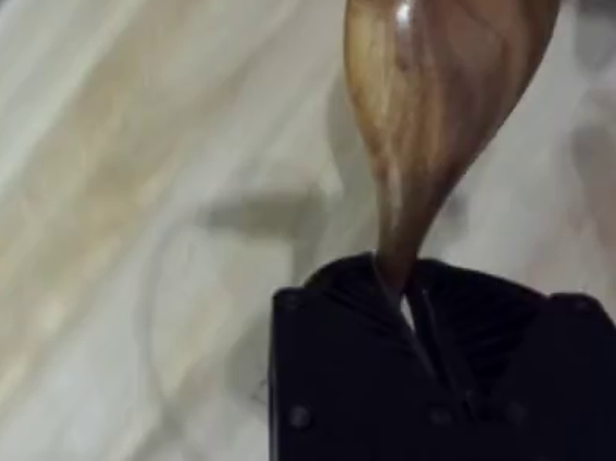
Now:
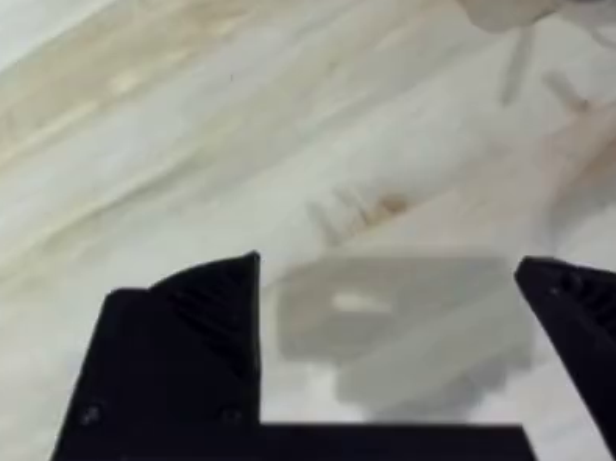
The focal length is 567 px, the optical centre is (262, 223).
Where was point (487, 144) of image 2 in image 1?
[554, 215]
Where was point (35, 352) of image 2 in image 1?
out of view
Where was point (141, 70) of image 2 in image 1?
[67, 290]
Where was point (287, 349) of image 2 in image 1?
out of view
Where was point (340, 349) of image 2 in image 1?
out of view
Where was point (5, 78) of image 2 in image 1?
out of view
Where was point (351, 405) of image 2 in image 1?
out of view
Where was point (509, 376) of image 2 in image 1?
out of view
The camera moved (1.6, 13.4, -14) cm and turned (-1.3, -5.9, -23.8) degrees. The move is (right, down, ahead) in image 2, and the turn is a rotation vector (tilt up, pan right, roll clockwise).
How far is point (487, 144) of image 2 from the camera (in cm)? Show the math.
In image 1: (554, 215)
Lens distortion: small
Without the rotation = (554, 215) rotated by (1.3, 5.9, 23.8) degrees = (609, 340)
Disparity in y = 340 - 144 = 196 px
Pixels from centre = 340 - 223 = 117 px
Depth = (focal length × move down - pixels from centre × move ahead) / disparity = (567 × 13.4 - 117 × (-14)) / 196 = (7597.8 - (-1638)) / 196 = 9235.8 / 196 = 47.1 cm
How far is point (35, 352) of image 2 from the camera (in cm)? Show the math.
In image 1: out of view, so can't triangulate
Depth by eye ≈ 52.2 cm
